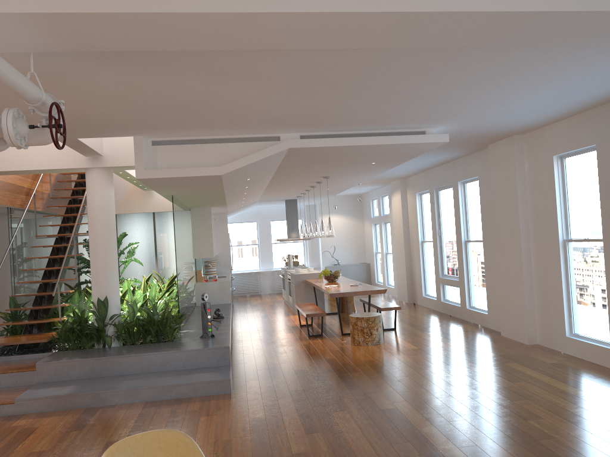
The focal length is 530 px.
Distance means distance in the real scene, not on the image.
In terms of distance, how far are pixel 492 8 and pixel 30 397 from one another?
5.23 m

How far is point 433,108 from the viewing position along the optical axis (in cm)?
504

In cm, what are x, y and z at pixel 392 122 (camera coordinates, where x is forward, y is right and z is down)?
(555, 92, -112)

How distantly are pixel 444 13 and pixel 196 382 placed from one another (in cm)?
422

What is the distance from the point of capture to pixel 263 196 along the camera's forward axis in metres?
11.5

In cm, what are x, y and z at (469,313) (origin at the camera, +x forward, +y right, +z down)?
(873, 272, 141)

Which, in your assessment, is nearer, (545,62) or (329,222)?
(545,62)

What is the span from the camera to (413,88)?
4.29 m

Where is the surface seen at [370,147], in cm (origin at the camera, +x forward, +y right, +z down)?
(600, 74, -92)

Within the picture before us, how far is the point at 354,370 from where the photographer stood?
604 cm

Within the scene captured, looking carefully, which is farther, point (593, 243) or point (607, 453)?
point (593, 243)

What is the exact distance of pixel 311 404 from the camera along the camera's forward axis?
16.1ft

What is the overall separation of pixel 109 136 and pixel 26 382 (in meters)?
2.83

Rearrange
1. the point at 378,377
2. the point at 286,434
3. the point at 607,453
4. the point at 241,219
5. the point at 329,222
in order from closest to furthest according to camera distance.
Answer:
the point at 607,453, the point at 286,434, the point at 378,377, the point at 329,222, the point at 241,219

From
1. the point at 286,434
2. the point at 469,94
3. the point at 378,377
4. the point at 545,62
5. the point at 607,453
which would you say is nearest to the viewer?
the point at 607,453

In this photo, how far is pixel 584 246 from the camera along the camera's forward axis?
19.3ft

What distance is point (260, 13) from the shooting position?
2.51 m

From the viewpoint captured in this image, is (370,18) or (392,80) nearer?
(370,18)

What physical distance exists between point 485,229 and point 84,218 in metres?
7.65

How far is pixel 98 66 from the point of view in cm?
332

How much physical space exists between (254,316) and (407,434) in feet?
23.2

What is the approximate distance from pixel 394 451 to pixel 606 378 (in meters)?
2.71

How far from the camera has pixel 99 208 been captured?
649 cm
